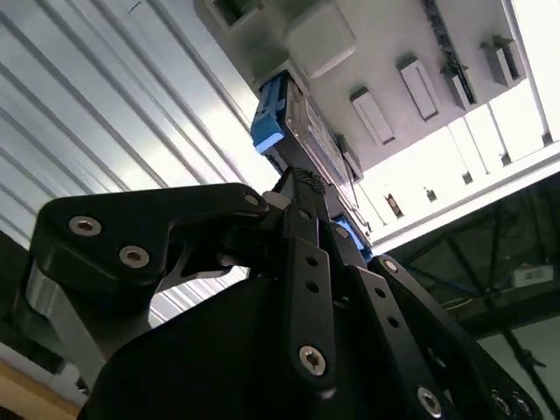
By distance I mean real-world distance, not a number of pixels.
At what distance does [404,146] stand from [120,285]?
326mm

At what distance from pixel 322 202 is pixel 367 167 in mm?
228

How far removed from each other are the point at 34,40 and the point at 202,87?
15.5 cm

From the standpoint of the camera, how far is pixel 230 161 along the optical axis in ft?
1.21

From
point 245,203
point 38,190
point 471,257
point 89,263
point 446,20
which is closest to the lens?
point 89,263

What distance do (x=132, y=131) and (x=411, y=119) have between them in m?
0.28

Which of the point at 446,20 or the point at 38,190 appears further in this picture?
the point at 38,190

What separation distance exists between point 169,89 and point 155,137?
54 millimetres

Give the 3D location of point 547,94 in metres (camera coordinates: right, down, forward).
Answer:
(0.250, -0.105, 0.319)

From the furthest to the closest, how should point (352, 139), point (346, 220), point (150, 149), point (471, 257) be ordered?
point (471, 257) → point (150, 149) → point (352, 139) → point (346, 220)

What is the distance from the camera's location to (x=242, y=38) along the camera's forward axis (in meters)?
0.30

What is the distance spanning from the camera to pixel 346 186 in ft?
0.81

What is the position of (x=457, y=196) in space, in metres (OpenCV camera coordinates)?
(0.197, -0.013, 0.380)

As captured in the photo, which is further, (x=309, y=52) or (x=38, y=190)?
(x=38, y=190)

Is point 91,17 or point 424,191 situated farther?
point 424,191

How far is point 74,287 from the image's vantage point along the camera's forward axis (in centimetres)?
6.8

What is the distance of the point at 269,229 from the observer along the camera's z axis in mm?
113

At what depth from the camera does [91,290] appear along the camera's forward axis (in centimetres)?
6.7

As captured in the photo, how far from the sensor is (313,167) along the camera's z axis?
19.7 cm

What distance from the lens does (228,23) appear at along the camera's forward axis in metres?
0.26

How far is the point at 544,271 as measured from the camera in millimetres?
1440

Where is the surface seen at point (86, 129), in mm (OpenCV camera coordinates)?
(-199, -81, 357)

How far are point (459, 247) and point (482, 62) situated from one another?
1243 millimetres
